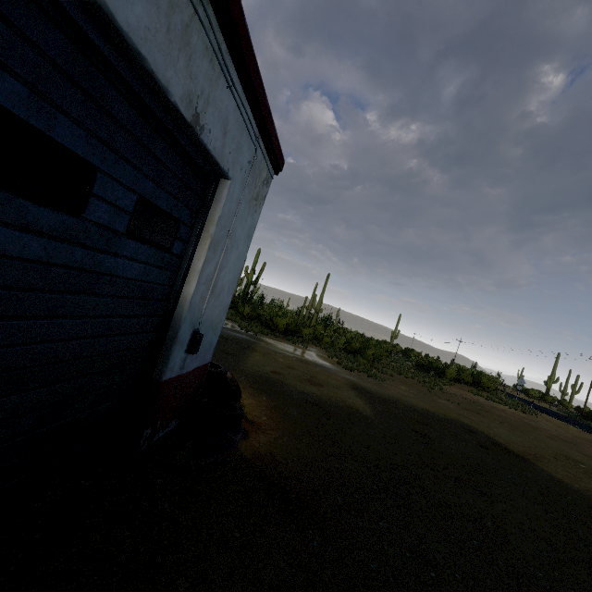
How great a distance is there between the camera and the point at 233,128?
3047 mm

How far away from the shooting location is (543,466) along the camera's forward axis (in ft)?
30.9

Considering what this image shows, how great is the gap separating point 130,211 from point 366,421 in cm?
765

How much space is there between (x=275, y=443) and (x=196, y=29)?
5099 millimetres

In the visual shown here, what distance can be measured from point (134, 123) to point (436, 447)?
9.17 m

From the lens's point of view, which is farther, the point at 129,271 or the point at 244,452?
the point at 244,452

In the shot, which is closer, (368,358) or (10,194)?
(10,194)

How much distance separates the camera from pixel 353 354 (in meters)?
27.1

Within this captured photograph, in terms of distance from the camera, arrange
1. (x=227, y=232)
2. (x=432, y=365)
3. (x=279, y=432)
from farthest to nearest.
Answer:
(x=432, y=365) → (x=279, y=432) → (x=227, y=232)

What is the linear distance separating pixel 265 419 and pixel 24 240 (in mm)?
4911

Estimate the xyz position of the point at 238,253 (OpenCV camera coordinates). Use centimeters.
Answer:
(-85, -62, 433)

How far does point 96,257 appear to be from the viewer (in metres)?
2.11

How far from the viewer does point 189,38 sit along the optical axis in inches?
81.3

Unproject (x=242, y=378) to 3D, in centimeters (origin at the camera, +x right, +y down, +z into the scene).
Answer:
(-145, 226, 809)

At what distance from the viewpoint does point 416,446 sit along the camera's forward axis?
740cm

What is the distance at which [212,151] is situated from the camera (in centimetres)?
280

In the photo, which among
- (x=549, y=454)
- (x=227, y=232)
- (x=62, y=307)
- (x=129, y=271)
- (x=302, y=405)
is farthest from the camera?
(x=549, y=454)

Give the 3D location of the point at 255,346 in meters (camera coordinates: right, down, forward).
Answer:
(-2.01, 2.51, 14.76)

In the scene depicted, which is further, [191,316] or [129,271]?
[191,316]

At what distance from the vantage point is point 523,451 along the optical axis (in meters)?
10.6

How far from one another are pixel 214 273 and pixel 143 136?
5.88 ft

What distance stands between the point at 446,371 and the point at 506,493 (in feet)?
84.8

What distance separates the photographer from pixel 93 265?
210 cm
